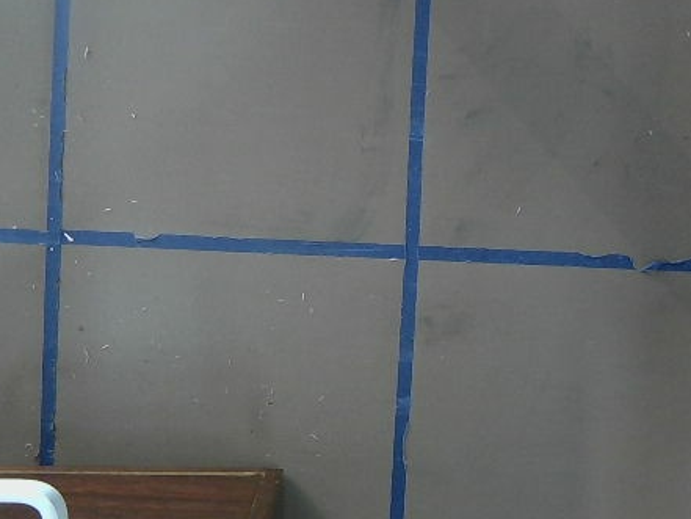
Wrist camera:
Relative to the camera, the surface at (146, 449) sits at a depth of 0.504m.
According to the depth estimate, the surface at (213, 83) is 0.506m from the camera.
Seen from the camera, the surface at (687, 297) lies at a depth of 0.505m.
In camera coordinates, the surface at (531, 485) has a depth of 0.502m.
